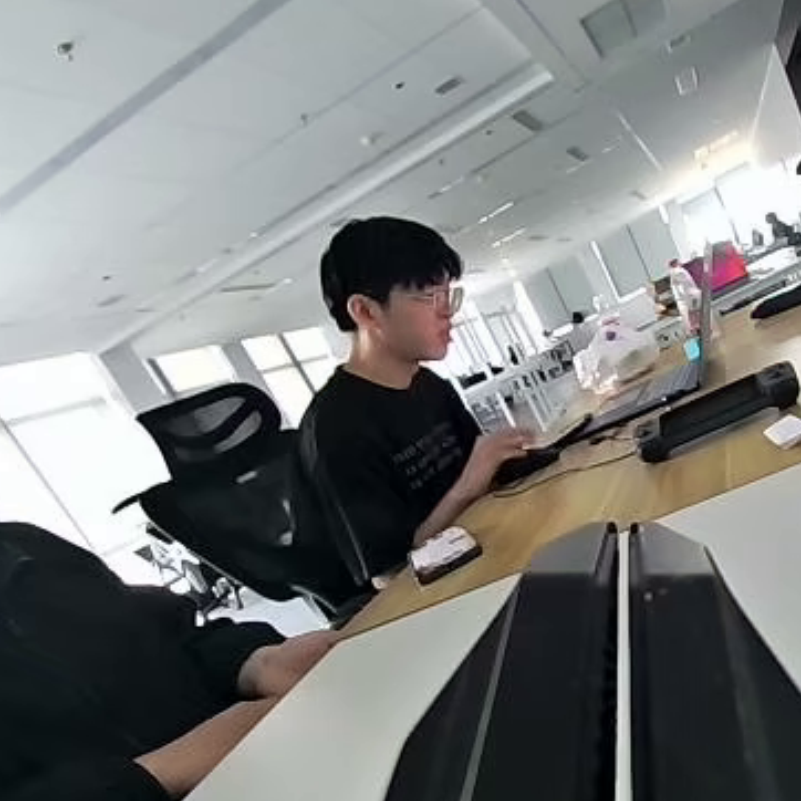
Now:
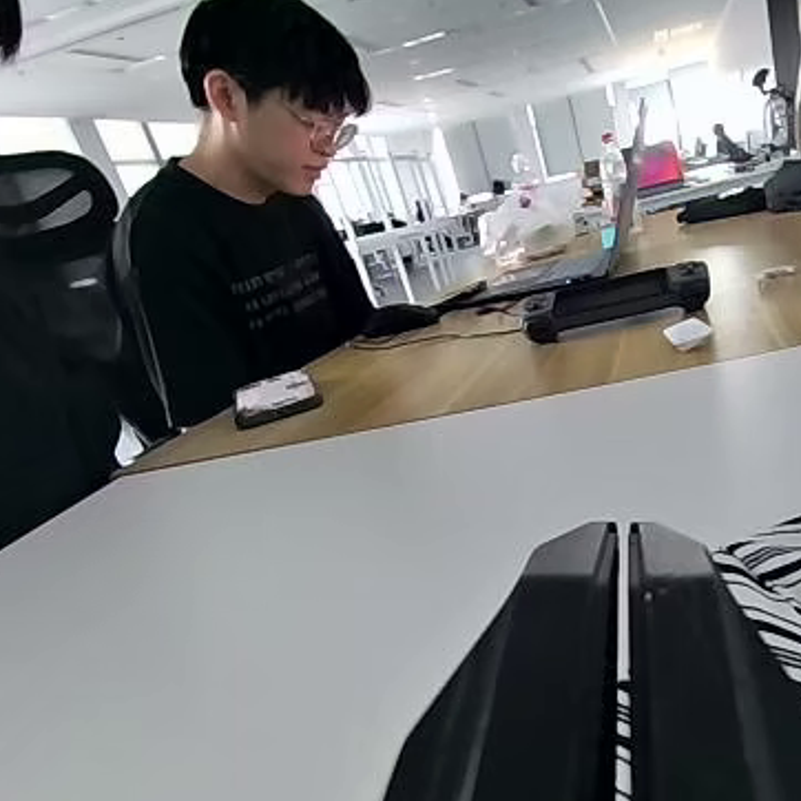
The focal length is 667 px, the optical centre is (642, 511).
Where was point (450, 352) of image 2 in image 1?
[576, 486]
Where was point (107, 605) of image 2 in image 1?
[371, 746]
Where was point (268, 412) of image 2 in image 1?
[441, 567]
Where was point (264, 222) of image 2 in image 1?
[411, 401]
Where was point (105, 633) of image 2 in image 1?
[378, 769]
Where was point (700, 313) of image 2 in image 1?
[794, 408]
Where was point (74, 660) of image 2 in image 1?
[362, 793]
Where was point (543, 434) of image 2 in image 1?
hidden
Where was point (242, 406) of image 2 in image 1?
[418, 565]
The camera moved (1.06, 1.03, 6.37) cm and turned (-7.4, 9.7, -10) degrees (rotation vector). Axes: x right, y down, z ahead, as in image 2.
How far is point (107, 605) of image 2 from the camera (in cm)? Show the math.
Match in image 1: (371, 746)
Lens distortion: small
Without the rotation = (371, 746) rotated by (7.4, -9.7, 10) degrees = (208, 607)
Parallax in x = 208 − 107 = 101 px
Pixels from centre = 208 − 642 = -434 px
Depth = (focal length × move right − pixels from centre × move ahead) / parallax = (667 × 1.06 − (-434) × 6.37) / 101 = (707.02 − (-2764.58)) / 101 = 3471.6 / 101 = 34.4 cm
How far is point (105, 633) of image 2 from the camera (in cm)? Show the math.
Match in image 1: (378, 769)
Lens distortion: small
Without the rotation = (378, 769) rotated by (7.4, -9.7, 10) degrees = (213, 631)
Parallax in x = 213 − 105 = 108 px
Pixels from centre = 213 − 642 = -429 px
Depth = (focal length × move right − pixels from centre × move ahead) / parallax = (667 × 1.06 − (-429) × 6.37) / 108 = (707.02 − (-2732.73)) / 108 = 3439.75 / 108 = 31.8 cm
